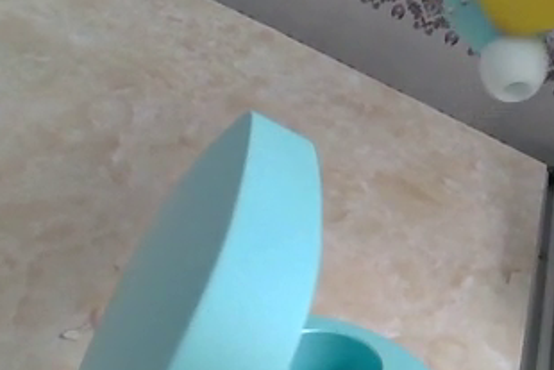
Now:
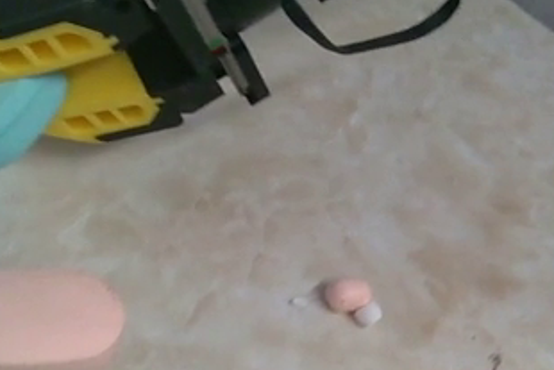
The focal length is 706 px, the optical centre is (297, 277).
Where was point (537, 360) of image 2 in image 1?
hidden
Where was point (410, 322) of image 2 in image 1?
hidden
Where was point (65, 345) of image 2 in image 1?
out of view
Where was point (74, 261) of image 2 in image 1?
out of view
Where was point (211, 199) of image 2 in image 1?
out of view
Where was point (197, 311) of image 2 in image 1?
out of view
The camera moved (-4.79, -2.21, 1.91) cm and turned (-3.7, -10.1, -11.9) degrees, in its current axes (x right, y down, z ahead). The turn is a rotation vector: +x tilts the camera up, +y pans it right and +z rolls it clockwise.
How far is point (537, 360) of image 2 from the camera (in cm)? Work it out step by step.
Same point in image 1: hidden, so can't triangulate
Depth by eye ≈ 35.3 cm
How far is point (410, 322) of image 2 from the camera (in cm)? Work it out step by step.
Same point in image 1: hidden, so can't triangulate
Depth by eye ≈ 33.8 cm
